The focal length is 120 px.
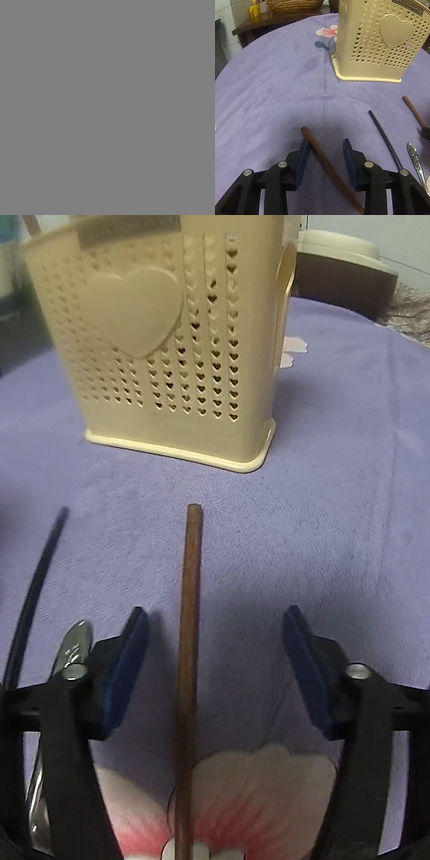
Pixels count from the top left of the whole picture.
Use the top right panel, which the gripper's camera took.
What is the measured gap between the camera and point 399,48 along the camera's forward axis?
132 mm

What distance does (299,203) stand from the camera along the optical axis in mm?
89

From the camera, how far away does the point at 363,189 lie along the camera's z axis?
62 mm

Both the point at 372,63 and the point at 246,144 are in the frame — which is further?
the point at 372,63

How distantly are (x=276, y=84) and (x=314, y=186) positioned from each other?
0.150 meters

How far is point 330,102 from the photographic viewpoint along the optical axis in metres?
0.159

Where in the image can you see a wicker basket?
(295, 1)

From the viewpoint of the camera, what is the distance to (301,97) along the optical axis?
16.1 centimetres

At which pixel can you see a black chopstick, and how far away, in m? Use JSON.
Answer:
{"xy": [385, 137], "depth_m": 0.132}

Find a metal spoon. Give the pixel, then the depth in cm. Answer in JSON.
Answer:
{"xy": [415, 160], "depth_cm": 11.3}

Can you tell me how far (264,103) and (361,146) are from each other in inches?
5.39

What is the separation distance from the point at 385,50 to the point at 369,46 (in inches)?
1.02

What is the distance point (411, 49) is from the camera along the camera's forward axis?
13.0 cm

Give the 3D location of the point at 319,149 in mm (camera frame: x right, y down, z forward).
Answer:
(-4, 45, 123)

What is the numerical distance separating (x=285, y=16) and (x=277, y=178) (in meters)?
0.706

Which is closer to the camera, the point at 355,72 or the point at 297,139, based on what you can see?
the point at 297,139

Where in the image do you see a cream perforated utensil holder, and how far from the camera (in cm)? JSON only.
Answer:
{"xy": [380, 45], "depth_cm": 13.2}

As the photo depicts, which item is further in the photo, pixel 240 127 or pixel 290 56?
pixel 290 56

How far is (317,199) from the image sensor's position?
93 mm

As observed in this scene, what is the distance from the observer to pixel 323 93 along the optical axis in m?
0.167

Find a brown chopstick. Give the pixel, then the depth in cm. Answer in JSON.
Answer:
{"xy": [326, 164], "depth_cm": 11.4}

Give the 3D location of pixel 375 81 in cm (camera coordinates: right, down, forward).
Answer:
(9.0, -4.6, 18.8)
